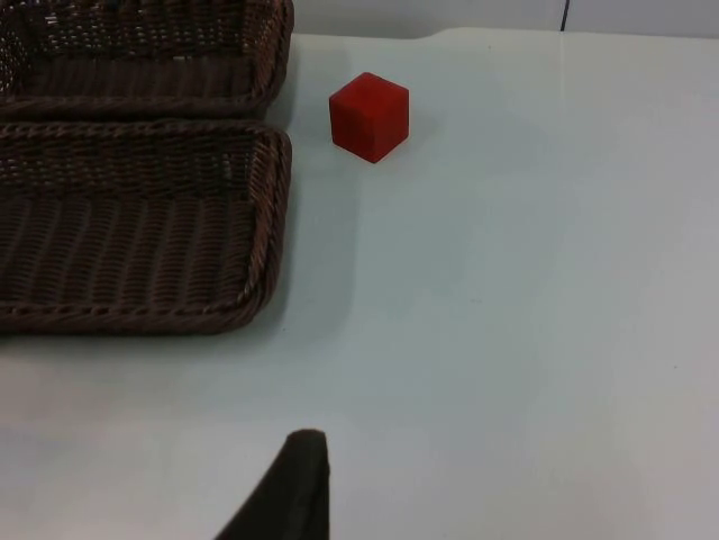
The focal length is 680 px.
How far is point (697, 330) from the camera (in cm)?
46.9
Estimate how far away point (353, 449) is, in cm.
42.1
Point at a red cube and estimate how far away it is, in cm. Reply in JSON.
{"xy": [369, 115], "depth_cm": 55.9}
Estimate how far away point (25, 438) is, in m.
0.43
